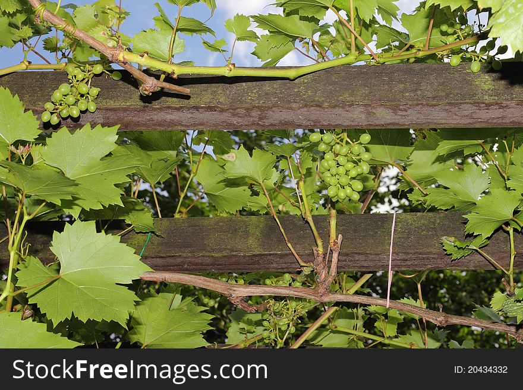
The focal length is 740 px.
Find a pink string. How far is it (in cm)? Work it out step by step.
Position in the image: (390, 261)
Edge pixels: (387, 307), (394, 213)
Apparent size = √((394 - 387)² + (307 - 213)²) = 94 px
True size ≈ 12.4 cm
Distance = focal length × true size / apparent size = 740 × 12.4 / 94 = 97.6 cm
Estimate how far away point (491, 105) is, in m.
0.876
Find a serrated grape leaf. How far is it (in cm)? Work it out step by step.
Position in the image: (84, 276)
Edge pixels: (18, 280), (150, 269)
Apparent size = √((150 - 18)² + (280 - 269)²) = 132 px
True size ≈ 15.7 cm
Distance = focal length × true size / apparent size = 740 × 15.7 / 132 = 88.0 cm
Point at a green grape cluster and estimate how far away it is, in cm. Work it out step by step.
Position in the image: (73, 94)
Edge pixels: (49, 122), (100, 63)
Apparent size = √((100 - 49)² + (122 - 63)²) = 78 px
True size ≈ 9.5 cm
Distance = focal length × true size / apparent size = 740 × 9.5 / 78 = 90.1 cm
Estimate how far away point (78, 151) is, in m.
0.885
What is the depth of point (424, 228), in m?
1.067
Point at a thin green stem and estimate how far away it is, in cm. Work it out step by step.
Position in the image: (314, 326)
Edge pixels: (291, 348), (337, 306)
Apparent size = √((337 - 291)² + (348 - 306)²) = 62 px
True size ≈ 9.6 cm
Distance = focal length × true size / apparent size = 740 × 9.6 / 62 = 114.6 cm
